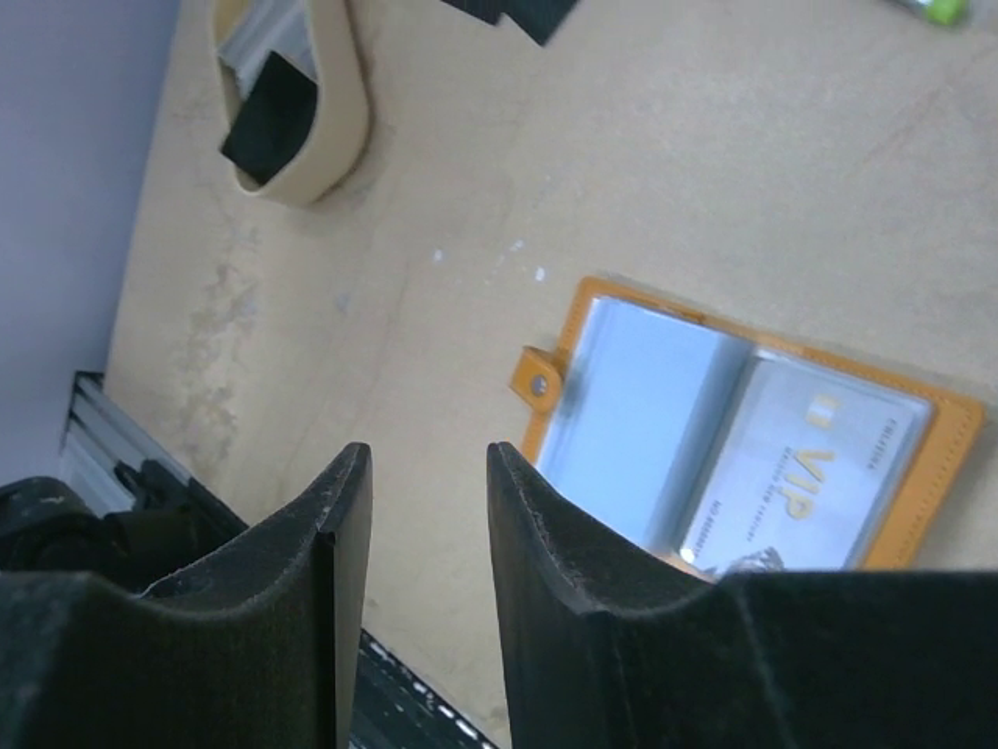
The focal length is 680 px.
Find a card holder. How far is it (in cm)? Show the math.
Pixel: (654, 511)
Edge pixels: (512, 380), (933, 517)
Size in the image = √((933 - 512)² + (517 - 380)²) = 443 px
Real size ≈ 16.6 cm
Depth = focal length × real size / size in the image = 680 × 16.6 / 443 = 25.5 cm
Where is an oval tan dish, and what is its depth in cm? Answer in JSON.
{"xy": [323, 159], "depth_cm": 41.0}
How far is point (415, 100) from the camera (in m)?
0.40
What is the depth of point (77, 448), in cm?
71.3
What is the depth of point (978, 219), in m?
0.22
